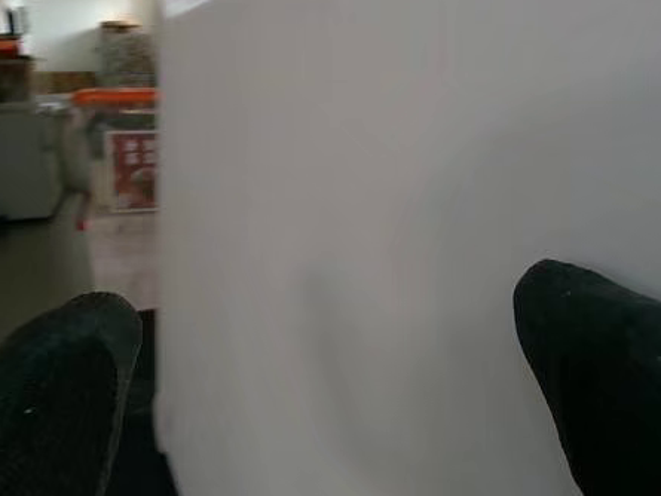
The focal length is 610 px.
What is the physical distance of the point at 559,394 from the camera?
0.09 metres

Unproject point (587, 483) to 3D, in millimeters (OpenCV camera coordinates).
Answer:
(33, 31, 82)

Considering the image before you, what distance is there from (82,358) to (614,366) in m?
0.07

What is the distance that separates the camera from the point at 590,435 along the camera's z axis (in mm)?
79

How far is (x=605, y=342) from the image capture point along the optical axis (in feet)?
0.26

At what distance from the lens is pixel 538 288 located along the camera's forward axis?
9.6cm

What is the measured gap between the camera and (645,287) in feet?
0.31

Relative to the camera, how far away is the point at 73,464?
6.9 cm

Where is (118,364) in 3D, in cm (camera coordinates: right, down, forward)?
(-3.0, 1.6, 8.4)

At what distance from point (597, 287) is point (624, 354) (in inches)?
0.62

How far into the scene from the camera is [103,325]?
0.08m

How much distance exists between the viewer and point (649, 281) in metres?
0.10

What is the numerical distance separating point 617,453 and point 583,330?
16mm

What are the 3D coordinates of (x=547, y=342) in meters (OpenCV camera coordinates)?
(0.031, 0.014, 0.090)

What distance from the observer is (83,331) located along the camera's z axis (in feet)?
0.26

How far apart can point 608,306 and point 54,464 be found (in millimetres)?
70
